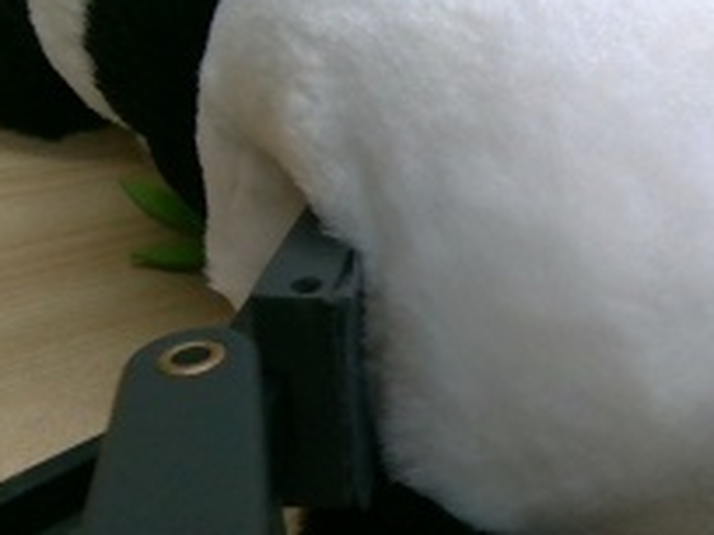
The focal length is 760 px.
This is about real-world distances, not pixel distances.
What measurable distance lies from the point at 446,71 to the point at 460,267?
19mm

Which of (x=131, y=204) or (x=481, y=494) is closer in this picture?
(x=481, y=494)

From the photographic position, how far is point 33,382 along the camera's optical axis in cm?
17.4

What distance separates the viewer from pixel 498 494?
3.12 inches

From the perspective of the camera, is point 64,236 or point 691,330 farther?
point 64,236

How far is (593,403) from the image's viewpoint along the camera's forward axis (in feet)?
0.234

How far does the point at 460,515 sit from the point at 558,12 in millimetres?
53

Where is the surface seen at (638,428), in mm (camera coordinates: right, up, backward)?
(27, -16, -71)

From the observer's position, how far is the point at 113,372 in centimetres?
17.8

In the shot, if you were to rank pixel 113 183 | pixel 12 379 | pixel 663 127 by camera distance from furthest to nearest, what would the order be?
pixel 113 183 > pixel 12 379 > pixel 663 127

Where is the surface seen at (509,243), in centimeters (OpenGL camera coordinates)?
(1.5, 0.2, -7.1)

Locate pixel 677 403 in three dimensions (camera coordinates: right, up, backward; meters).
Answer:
(0.030, -0.013, -0.069)

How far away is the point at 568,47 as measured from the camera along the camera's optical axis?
2.68 inches

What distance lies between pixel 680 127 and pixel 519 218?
1.7cm

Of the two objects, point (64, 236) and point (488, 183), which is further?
point (64, 236)

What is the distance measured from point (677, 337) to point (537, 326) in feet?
0.044

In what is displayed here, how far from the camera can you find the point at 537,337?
0.072 m

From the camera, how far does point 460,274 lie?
0.075m

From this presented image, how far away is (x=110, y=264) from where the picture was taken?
0.195 meters

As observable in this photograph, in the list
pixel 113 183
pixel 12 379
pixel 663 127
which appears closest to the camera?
pixel 663 127

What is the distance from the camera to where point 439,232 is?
2.95 inches

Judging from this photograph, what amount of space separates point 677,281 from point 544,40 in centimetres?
2.6

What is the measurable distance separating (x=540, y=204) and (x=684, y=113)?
16 millimetres
